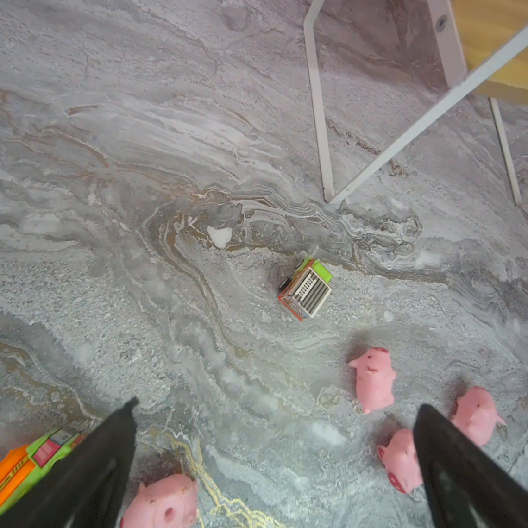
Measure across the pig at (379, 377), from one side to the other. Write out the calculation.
Physical size ≈ 3.3 cm
Edges: (356, 385), (395, 372)
Size in pixels = √((395 - 356)² + (385 - 372)²) = 41 px
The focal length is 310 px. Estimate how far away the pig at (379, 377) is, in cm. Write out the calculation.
Distance from the camera = focal length × physical size / size in pixels = 310 × 3.3 / 41 = 25.0 cm
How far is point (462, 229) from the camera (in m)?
0.367
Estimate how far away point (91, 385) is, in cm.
21.4
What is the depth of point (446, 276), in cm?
34.3
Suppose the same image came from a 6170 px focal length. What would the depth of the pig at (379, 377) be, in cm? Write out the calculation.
Distance from the camera = focal length × physical size / size in pixels = 6170 × 3.3 / 41 = 496.6 cm
